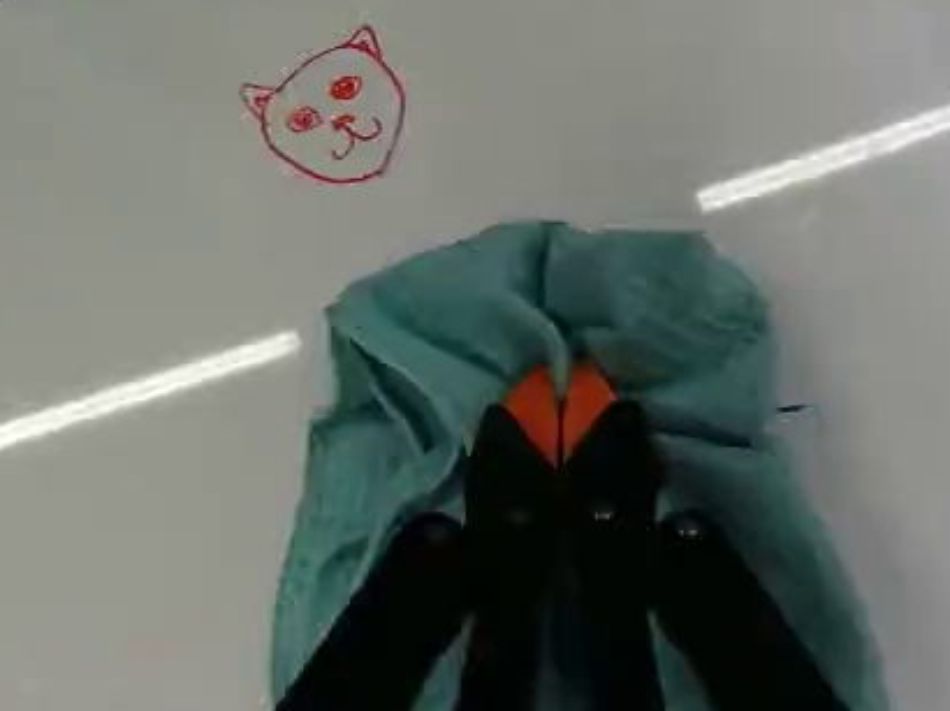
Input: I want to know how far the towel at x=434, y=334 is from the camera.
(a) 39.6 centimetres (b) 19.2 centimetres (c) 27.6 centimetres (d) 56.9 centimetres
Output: (b)
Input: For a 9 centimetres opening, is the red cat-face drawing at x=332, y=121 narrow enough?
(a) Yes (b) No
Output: (a)
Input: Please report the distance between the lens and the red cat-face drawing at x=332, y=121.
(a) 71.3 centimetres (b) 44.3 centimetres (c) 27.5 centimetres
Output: (c)
